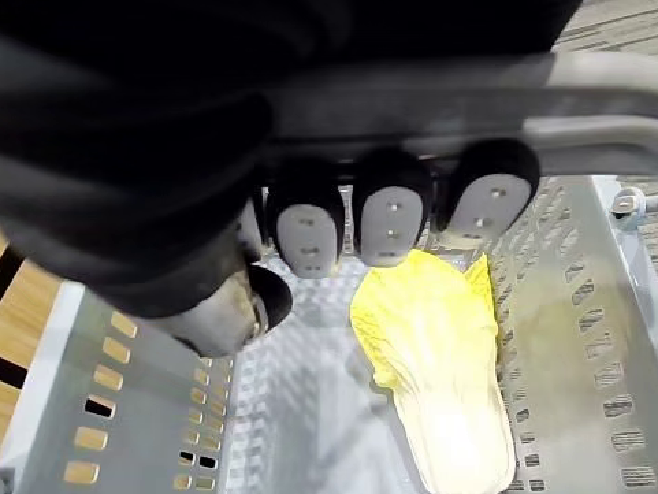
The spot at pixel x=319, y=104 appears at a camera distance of 7 cm.
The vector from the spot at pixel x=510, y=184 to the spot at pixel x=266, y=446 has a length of 31 cm.
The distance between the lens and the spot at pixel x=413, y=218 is 8 cm.
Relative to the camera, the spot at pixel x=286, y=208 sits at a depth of 8 cm.
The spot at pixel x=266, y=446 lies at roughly 31 cm from the camera.
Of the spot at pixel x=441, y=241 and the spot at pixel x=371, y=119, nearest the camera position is the spot at pixel x=371, y=119.
